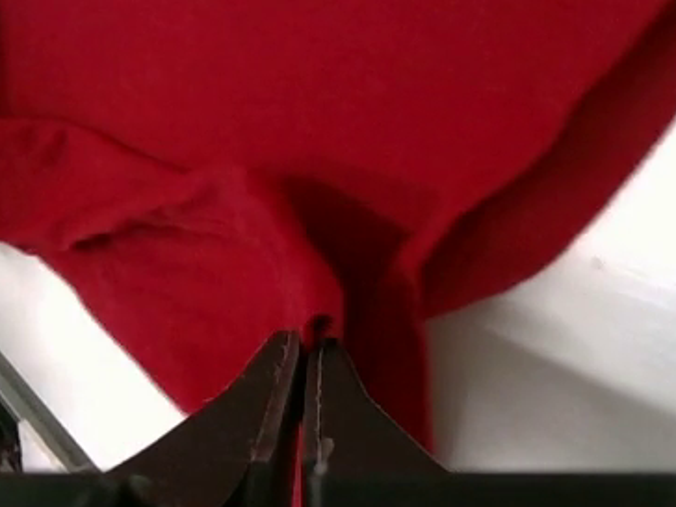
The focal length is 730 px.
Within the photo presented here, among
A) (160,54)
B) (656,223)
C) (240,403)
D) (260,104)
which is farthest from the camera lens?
(160,54)

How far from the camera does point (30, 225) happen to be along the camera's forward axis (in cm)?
35.0

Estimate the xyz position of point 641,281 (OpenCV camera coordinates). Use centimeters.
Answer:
(6.6, 0.6, 15.9)

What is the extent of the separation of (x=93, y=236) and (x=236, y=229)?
111 mm

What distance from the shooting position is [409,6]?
0.19 m

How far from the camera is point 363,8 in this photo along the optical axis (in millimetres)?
207

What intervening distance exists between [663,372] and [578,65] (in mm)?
70

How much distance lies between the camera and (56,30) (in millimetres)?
358

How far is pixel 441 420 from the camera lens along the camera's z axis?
0.693ft

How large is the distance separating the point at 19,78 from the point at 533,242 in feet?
1.06

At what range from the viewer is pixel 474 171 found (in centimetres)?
18.7

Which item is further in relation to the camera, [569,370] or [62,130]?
[62,130]

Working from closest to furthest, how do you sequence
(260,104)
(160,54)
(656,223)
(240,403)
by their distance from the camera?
(240,403) → (656,223) → (260,104) → (160,54)

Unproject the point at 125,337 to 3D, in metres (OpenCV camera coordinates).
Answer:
(-0.096, 0.038, 0.327)

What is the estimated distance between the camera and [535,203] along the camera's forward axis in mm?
175

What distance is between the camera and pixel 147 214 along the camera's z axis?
0.29 meters

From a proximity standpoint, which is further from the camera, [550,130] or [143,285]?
[143,285]

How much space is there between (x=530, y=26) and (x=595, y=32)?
0.02 metres

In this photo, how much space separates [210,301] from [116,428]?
0.544 feet

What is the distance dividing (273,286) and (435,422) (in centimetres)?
7.6

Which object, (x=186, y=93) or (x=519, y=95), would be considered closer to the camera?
(x=519, y=95)

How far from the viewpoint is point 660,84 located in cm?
14.9

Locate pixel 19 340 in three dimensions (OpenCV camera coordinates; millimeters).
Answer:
(-229, 63, 518)
